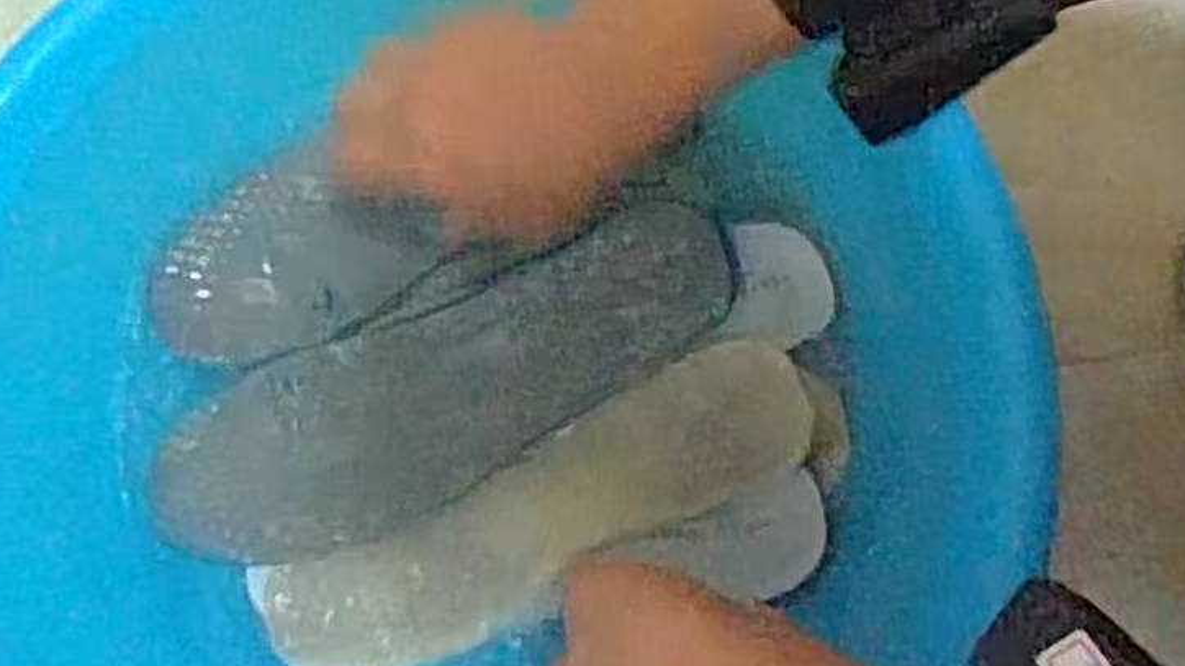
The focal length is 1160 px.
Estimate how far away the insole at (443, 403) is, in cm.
50.4
